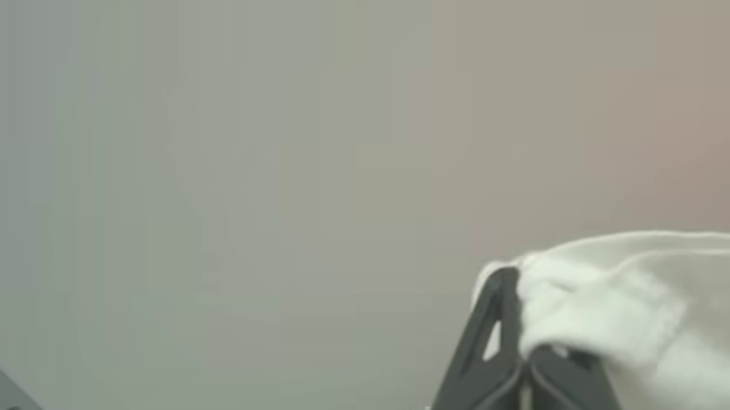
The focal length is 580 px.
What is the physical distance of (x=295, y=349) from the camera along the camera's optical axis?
0.414 metres

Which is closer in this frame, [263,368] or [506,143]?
[506,143]

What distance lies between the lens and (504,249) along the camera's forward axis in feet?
1.216

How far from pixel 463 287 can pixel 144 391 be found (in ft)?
0.765

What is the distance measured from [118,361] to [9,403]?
8.9 centimetres

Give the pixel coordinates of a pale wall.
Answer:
(225, 79)

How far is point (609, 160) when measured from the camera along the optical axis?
340 millimetres

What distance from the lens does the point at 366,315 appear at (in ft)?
1.307

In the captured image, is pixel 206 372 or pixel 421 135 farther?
pixel 206 372

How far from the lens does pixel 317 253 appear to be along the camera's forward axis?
14.96 inches

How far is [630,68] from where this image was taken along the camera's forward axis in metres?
0.314

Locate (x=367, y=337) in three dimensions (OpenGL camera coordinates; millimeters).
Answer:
(2, -93, -408)

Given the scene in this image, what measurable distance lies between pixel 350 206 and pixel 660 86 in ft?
0.658

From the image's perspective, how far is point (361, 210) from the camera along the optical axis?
1.206 ft

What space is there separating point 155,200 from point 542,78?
0.779 feet

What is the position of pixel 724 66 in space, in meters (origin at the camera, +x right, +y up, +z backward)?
(0.213, 0.086, -0.312)

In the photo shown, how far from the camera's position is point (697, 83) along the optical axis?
317mm
